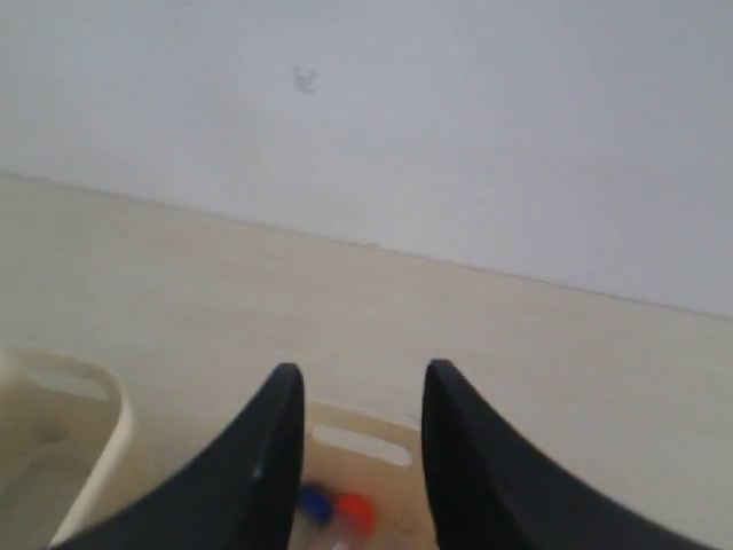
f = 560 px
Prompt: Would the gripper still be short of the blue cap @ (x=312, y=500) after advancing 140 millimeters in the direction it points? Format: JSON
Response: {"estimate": true}

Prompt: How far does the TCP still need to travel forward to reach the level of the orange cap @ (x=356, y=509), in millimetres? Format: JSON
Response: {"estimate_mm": 273}

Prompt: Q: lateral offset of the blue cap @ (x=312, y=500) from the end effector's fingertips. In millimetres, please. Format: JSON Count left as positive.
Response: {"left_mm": 41}

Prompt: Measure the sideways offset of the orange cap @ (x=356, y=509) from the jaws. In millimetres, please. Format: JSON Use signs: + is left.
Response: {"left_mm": 3}

